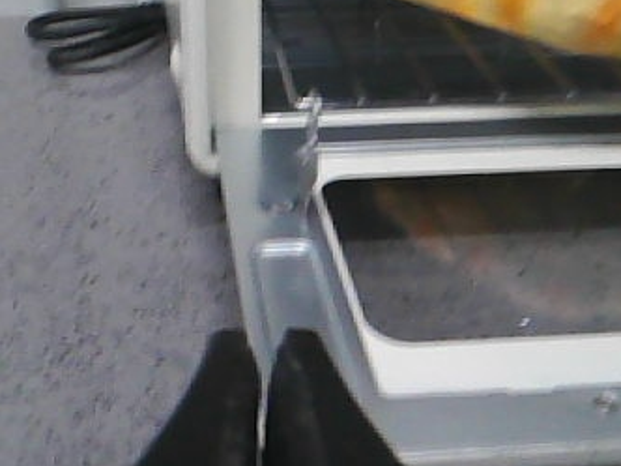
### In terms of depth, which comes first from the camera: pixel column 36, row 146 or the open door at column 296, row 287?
The open door at column 296, row 287

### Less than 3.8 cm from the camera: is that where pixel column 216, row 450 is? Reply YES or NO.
NO

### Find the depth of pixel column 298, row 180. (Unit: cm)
31.8 cm

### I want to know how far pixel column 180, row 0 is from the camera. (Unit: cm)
31.4 cm

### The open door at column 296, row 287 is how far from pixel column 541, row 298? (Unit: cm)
9.5 cm

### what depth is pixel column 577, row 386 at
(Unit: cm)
24.1 cm

